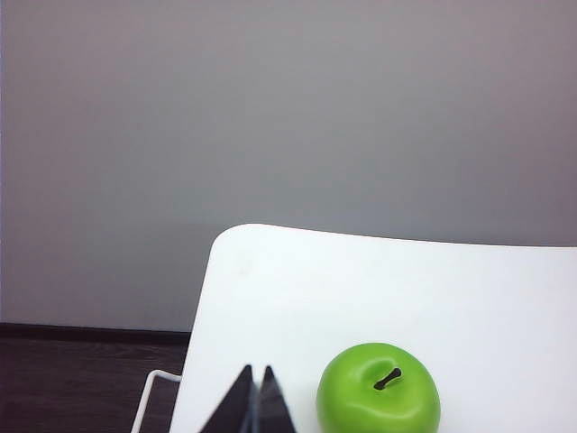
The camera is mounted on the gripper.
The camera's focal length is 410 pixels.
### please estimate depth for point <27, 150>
~78.9 cm

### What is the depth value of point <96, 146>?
~78.9 cm

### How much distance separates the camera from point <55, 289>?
~100.4 cm

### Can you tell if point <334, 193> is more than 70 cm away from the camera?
Yes

